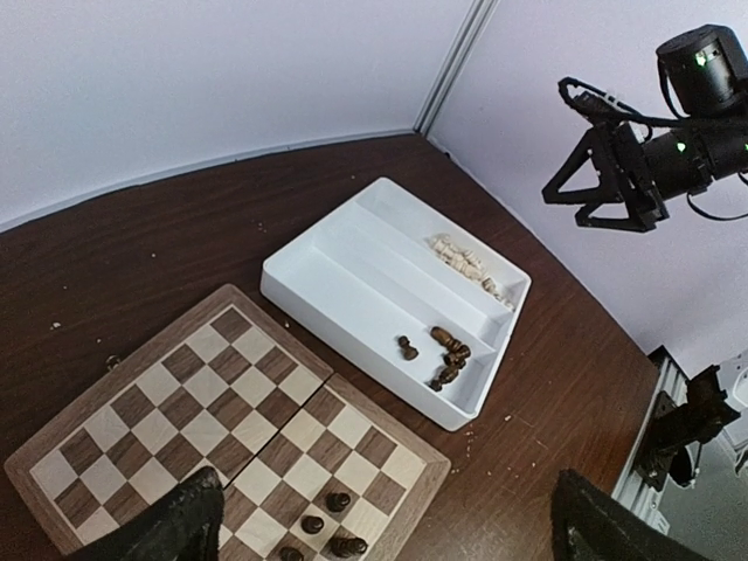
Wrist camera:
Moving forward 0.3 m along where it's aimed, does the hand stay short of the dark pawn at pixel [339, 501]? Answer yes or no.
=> no
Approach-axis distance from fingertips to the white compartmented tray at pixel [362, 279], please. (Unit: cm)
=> 38.3 cm
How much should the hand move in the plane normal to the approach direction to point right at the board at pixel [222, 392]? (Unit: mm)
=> 143 mm left, 122 mm down
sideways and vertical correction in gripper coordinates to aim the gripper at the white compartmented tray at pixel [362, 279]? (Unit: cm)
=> 3.1 cm left, 9.9 cm down
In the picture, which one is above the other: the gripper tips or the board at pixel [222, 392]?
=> the board at pixel [222, 392]
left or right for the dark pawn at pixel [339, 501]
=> left
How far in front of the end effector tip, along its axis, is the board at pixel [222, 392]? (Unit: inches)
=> 7.3 in
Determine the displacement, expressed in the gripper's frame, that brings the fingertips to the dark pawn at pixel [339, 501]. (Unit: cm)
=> 3.7 cm left, 17.4 cm down, 12.0 cm forward
